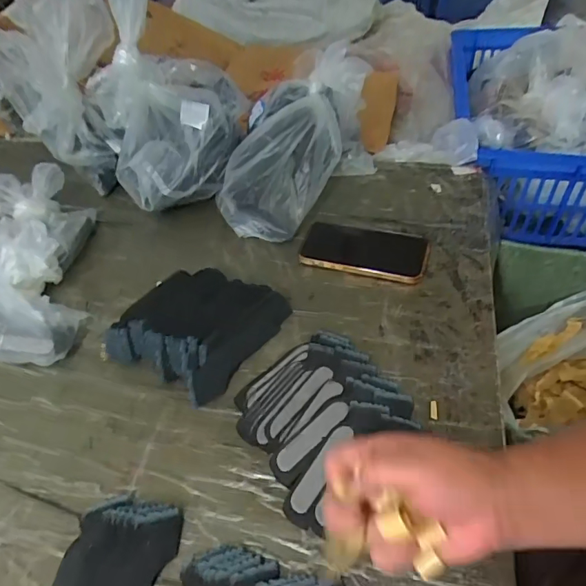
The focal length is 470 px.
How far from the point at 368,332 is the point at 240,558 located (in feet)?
0.786

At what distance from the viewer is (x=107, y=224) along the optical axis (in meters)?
0.653

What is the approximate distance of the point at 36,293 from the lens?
541mm

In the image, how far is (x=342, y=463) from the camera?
31.5 cm

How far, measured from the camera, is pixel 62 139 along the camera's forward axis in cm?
62.3

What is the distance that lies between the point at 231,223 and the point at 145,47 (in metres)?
0.596

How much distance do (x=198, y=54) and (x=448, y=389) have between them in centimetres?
81.9

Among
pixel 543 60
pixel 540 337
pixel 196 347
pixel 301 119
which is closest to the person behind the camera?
pixel 196 347

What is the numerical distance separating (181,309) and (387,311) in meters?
0.218

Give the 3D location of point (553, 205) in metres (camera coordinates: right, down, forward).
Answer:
(0.389, -0.131, 0.699)

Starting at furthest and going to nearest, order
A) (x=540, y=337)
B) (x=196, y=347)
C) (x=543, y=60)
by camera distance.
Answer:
(x=543, y=60) > (x=540, y=337) > (x=196, y=347)

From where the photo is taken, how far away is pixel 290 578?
0.335 meters

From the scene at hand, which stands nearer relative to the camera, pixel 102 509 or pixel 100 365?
pixel 102 509

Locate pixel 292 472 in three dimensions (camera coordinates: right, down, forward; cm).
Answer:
(0.0, 14.8, 38.6)

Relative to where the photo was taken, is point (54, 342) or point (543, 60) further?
point (543, 60)

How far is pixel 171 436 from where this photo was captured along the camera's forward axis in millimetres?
426

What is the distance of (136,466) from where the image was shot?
1.348 ft

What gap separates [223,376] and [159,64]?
0.398m

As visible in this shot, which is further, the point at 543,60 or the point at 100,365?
the point at 543,60

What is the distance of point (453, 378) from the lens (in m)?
0.437

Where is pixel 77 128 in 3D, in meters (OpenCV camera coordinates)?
(-0.286, -0.218, 0.620)

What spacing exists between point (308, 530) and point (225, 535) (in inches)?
2.61

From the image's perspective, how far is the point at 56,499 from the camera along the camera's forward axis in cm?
39.8
